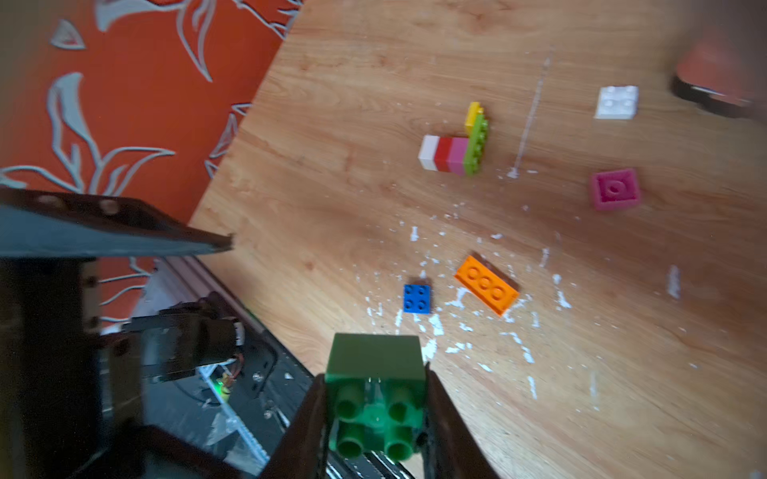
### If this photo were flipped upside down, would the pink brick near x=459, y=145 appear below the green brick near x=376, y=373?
yes

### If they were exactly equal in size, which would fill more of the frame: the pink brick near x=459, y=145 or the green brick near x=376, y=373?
the green brick

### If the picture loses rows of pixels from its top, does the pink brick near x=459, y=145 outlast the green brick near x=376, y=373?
no

